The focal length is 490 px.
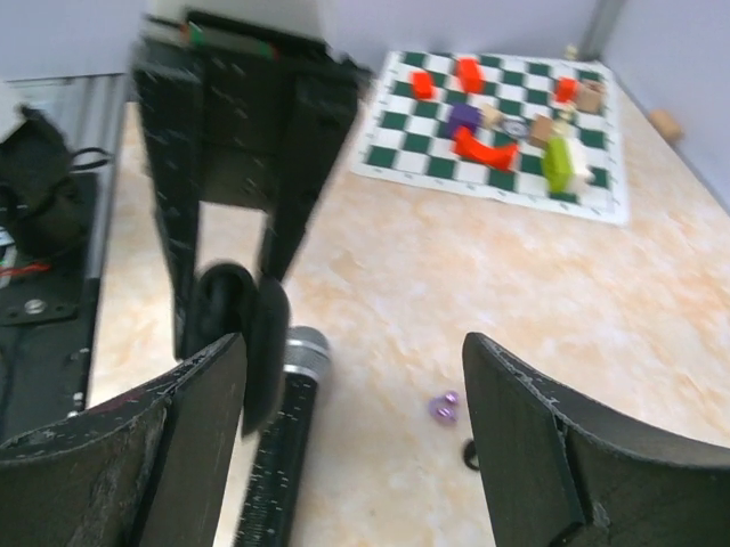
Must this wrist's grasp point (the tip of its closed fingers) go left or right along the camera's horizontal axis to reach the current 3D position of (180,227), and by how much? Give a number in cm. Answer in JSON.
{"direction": "left", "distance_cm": 6.7}

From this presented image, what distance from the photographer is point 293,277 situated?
504 millimetres

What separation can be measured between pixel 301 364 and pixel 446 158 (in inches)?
13.49

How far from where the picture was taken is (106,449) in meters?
0.068

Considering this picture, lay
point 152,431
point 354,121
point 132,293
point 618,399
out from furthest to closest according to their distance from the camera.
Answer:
point 132,293
point 618,399
point 354,121
point 152,431

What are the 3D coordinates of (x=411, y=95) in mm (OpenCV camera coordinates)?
(65, -250, 692)

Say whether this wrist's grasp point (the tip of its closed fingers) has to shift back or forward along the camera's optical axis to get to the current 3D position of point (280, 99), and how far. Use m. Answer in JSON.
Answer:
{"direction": "forward", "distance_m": 0.028}

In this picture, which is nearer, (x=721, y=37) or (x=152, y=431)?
(x=152, y=431)

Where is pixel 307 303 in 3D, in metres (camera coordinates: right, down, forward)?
(-0.057, 0.030, 0.486)

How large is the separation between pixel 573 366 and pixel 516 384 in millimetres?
394

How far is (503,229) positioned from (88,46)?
23.61 inches

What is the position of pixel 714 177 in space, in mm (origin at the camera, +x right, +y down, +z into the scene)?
(447, -123, 623)

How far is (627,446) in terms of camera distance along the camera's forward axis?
69 mm

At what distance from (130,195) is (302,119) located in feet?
1.540

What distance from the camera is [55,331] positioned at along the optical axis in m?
0.455

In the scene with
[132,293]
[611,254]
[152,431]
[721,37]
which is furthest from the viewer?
[721,37]

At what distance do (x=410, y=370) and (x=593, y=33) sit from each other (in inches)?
26.19

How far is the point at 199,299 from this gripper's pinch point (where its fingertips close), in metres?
0.073

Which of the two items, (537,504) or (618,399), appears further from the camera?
(618,399)

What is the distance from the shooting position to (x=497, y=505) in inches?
4.44

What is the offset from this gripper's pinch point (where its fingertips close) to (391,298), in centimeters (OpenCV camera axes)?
(3.0, 0.3, 34.4)

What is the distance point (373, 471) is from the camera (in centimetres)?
39.5

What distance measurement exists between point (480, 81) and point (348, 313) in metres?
0.412

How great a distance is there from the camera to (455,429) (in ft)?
1.368

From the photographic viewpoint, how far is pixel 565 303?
1.629 feet

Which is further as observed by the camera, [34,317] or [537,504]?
[34,317]

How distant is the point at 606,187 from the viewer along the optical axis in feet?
1.960
